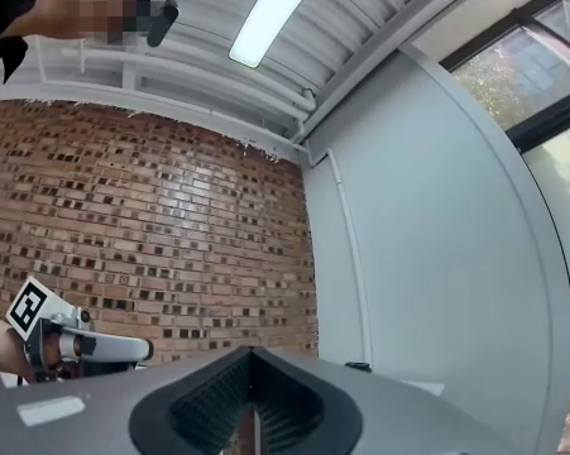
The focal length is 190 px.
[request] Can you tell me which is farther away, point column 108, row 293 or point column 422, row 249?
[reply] point column 422, row 249
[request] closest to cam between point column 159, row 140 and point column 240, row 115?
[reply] point column 159, row 140
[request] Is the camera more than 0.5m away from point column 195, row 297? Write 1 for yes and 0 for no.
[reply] 1
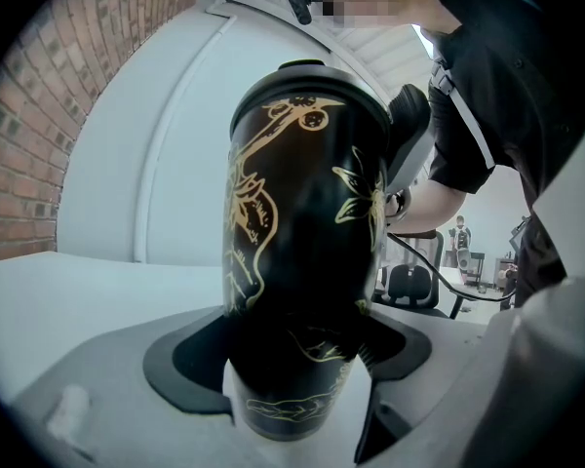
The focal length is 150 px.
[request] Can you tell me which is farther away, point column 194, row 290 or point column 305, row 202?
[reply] point column 194, row 290
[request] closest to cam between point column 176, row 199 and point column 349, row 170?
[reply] point column 349, row 170
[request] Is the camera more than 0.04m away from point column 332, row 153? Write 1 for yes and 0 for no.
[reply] 1
